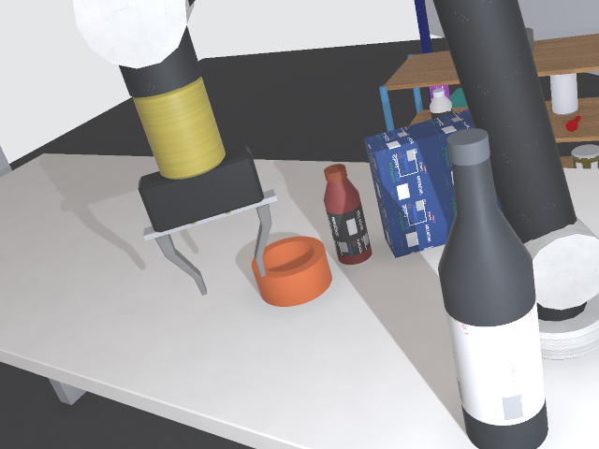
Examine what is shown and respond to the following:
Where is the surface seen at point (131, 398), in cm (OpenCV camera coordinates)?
(-20.8, 21.5, 83.6)

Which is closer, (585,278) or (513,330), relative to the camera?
(513,330)

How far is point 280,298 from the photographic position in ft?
2.97

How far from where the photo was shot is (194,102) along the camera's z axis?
0.58 metres

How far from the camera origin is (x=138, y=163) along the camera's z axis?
1575 mm

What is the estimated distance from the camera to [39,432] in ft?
7.48

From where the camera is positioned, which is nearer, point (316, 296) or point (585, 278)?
point (585, 278)

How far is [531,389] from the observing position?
0.58m

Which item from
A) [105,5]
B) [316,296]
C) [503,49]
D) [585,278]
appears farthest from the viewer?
[316,296]

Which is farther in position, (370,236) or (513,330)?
(370,236)

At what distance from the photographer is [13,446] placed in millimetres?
2250

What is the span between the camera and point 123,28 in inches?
20.58

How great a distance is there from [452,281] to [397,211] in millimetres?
379

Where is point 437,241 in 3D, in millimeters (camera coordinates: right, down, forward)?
(193, 24, 945)

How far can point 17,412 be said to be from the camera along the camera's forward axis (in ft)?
7.90

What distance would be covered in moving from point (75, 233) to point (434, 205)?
72.7cm

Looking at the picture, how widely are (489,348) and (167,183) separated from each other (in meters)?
0.32

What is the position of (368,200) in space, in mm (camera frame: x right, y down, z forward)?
(115, -40, 1125)

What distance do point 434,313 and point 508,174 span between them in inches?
9.72

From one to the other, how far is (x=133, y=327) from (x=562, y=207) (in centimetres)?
60.0

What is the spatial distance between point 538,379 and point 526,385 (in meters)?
0.02

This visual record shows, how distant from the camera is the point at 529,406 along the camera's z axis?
587 mm

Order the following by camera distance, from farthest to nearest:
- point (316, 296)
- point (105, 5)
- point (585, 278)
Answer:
point (316, 296), point (585, 278), point (105, 5)
